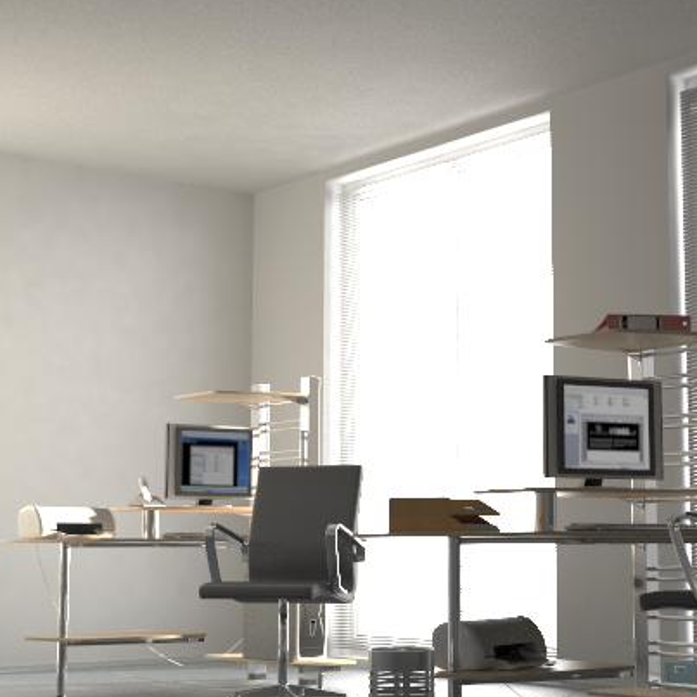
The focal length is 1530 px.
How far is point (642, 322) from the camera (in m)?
5.838
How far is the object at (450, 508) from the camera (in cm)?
519.3
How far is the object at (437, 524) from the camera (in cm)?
518.6
